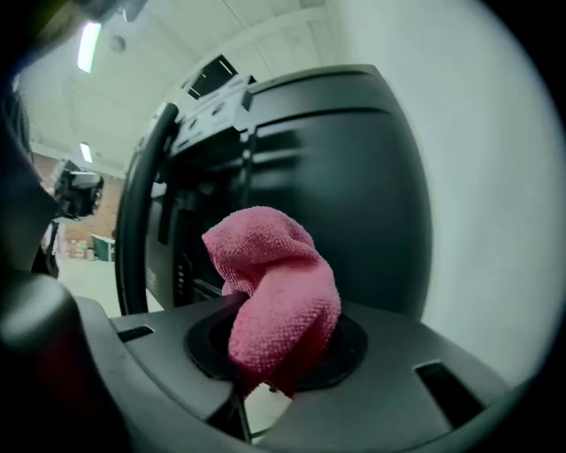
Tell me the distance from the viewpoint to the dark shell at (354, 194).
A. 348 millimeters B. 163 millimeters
B. 163 millimeters
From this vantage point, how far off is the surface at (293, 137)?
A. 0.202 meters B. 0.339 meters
A. 0.202 meters
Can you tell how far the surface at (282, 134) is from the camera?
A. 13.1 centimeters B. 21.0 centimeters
B. 21.0 centimeters
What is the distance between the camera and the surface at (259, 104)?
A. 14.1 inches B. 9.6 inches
B. 9.6 inches
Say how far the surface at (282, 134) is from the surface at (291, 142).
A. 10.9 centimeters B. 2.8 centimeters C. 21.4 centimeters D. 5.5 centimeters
B. 2.8 centimeters
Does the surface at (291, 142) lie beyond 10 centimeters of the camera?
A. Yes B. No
A. Yes
